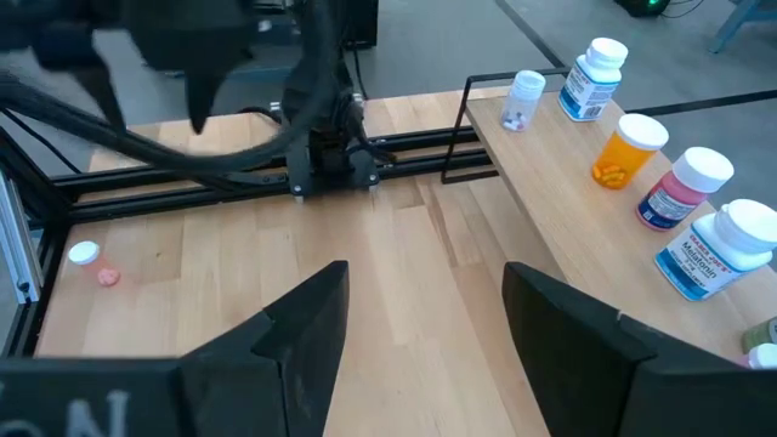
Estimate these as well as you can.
Placing cropped thumbnails of the small white bottle seen at <522, 101> and the cap seen at <702, 169> side by side in their original left-to-right order, which would be at the right end, the small white bottle seen at <522, 101> or the cap seen at <702, 169>?
Answer: the cap
Which side of the cap seen at <702, 169> do I put my fingers on to slide it farther from the gripper, right or left, in the camera view?
Answer: left
Would the small white bottle seen at <522, 101> appear on the left or right if this photo were shown unmirrored?
Answer: right
